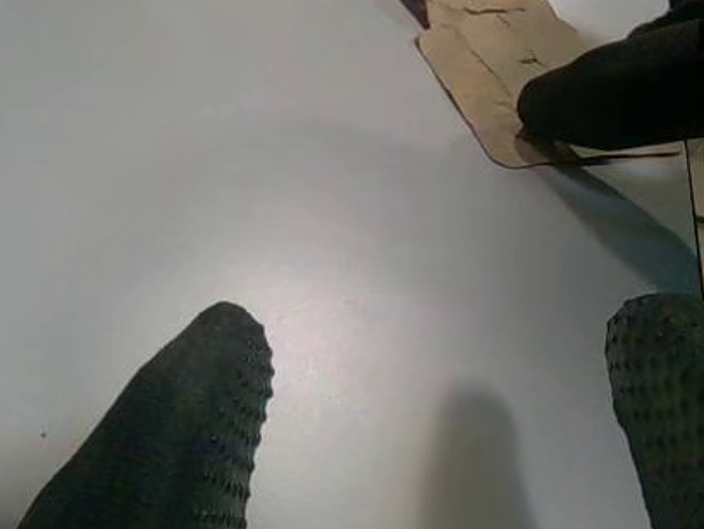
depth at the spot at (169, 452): 6.7 cm
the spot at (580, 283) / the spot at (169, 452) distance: 12.5 cm
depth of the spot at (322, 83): 21.8 cm
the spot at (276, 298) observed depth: 15.3 cm
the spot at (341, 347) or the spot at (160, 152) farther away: the spot at (160, 152)
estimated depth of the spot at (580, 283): 16.8 cm
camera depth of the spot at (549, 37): 25.7 cm
